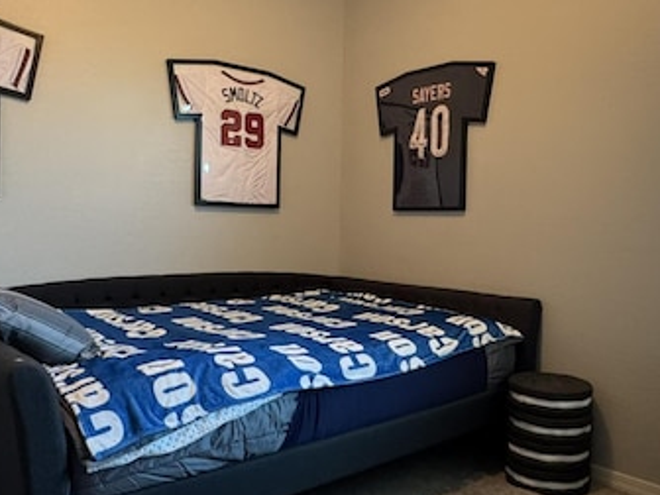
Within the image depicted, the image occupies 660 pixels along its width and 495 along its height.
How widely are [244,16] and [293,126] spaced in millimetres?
700

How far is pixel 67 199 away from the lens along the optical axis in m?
2.98

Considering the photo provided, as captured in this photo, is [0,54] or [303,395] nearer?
[303,395]

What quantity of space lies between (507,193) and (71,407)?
7.13 feet

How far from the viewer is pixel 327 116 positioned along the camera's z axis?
12.8ft

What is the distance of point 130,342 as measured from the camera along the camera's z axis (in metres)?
2.19

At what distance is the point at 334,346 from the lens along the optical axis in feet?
7.18

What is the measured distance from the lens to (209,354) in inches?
75.4

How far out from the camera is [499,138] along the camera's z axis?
2.94 m

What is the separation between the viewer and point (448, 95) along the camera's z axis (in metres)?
3.16

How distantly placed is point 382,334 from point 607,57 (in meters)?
1.57

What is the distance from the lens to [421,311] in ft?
9.52

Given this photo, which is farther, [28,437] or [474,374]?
[474,374]

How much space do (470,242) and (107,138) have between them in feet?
6.42

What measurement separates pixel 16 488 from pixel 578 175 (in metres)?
2.37

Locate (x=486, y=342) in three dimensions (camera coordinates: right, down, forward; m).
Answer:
(0.71, 0.43, 2.59)

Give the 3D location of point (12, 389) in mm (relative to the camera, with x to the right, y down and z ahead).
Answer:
(-716, 323, 1410)

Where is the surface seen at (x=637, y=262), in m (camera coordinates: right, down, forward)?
(1.32, 0.06, 2.40)

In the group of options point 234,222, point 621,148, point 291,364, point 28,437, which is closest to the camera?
point 28,437

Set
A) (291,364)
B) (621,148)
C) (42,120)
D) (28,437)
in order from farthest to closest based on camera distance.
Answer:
(42,120) → (621,148) → (291,364) → (28,437)

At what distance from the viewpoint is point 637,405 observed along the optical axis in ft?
7.95

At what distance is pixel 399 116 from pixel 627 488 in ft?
7.44

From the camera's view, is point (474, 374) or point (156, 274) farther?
point (156, 274)
